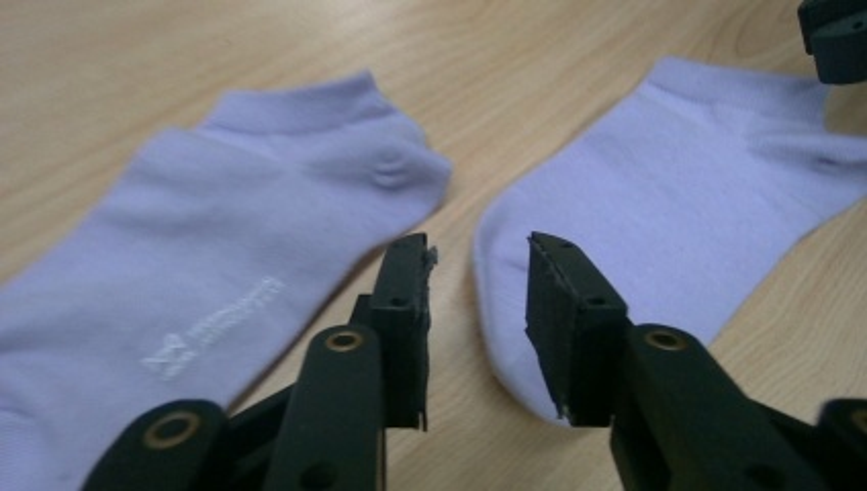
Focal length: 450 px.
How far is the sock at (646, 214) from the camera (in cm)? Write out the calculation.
True span ≈ 8.2 cm
Edge pixels: (582, 137), (730, 314)
Span in the image = √((730 - 582)² + (314 - 137)²) = 231 px
Depth = focal length · true span / span in the image = 450 · 8.2 / 231 = 16.0 cm
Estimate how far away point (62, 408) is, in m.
0.121
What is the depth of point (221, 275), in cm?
14.1
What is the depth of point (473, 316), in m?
0.145
